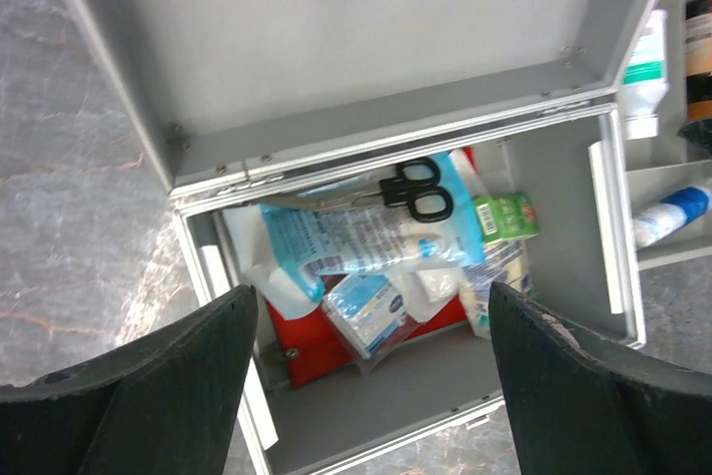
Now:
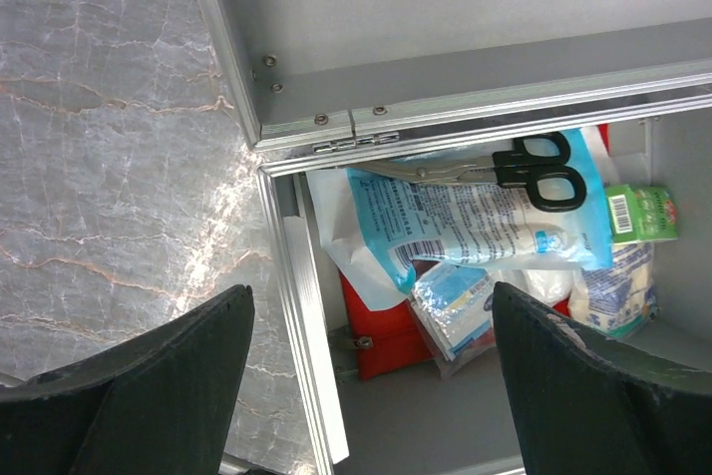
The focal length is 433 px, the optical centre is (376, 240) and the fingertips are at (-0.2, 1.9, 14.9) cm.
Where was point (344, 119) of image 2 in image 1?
[239, 167]
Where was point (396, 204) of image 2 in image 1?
[302, 230]
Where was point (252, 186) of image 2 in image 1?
[175, 227]
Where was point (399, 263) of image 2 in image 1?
[308, 278]
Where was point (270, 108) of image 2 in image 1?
[181, 163]
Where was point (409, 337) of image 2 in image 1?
[330, 344]
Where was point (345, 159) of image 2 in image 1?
[252, 194]
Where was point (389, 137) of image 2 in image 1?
[276, 177]
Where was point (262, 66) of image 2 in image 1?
[172, 131]
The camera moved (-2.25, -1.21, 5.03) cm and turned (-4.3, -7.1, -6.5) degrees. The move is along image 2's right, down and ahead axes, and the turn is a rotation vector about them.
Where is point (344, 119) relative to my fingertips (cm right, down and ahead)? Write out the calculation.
In image 1: (239, 167)
Lens distortion: small
Without the rotation = (239, 167) rotated by (4.3, 7.1, 6.5) degrees = (305, 124)
Parallax in x = 305 - 344 = -39 px
Pixels from centre = 305 - 376 = -71 px
Depth = (focal length · move right - pixels from centre · move ahead) / parallax = (433 · (-2.25) - (-71) · 5.03) / (-39) = (-974.25 - (-357.13)) / (-39) = -617.12 / (-39) = 15.8 cm
Right of the camera = (x - centre x) · depth / focal length = (344 - 376) · 15.8 / 433 = -1.2 cm
Down from the camera = (y - centre y) · depth / focal length = (119 - 240) · 15.8 / 433 = -4.4 cm
Offset = (right, down, depth) - fingertips = (-1.2, -4.4, 15.8) - (-0.2, 1.9, 14.9) = (-1.0, -6.3, 0.9) cm
Would closing now pinch that exact spot? no
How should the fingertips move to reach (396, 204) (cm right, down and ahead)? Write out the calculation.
In image 1: (302, 230)
Lens distortion: small
Without the rotation = (302, 230) rotated by (4.3, 7.1, 6.5) degrees = (359, 193)
Parallax in x = 359 - 396 = -37 px
Pixels from centre = 359 - 376 = -17 px
Depth = (focal length · move right - pixels from centre · move ahead) / parallax = (433 · (-2.25) - (-17) · 5.03) / (-37) = (-974.25 - (-85.51)) / (-37) = -888.74 / (-37) = 24.0 cm
Right of the camera = (x - centre x) · depth / focal length = (396 - 376) · 24.0 / 433 = 1.1 cm
Down from the camera = (y - centre y) · depth / focal length = (204 - 240) · 24.0 / 433 = -2.0 cm
Offset = (right, down, depth) - fingertips = (1.1, -2.0, 24.0) - (-0.2, 1.9, 14.9) = (1.3, -3.9, 9.1) cm
Would closing now pinch that exact spot? no
